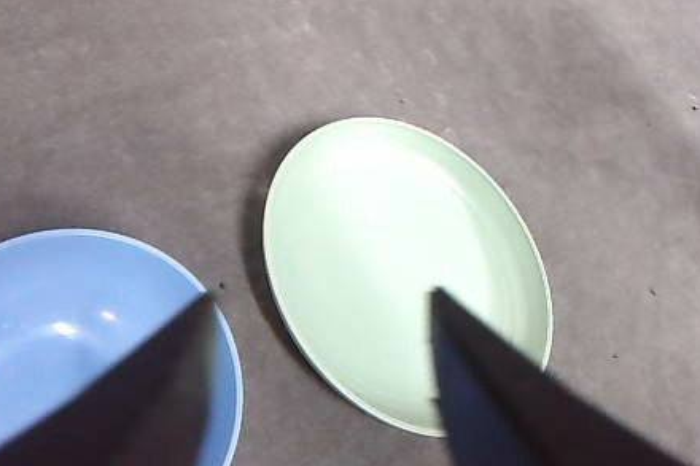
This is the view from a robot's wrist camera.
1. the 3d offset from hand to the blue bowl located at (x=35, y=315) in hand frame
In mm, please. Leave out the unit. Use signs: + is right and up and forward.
-131, -118, 173
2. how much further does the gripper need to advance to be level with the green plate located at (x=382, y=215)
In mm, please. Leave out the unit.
308
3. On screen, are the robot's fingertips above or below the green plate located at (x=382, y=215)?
below
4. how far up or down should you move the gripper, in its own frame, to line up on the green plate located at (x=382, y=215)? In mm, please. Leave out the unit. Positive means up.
-136
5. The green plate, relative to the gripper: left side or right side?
right
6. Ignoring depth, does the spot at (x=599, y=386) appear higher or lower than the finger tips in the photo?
lower
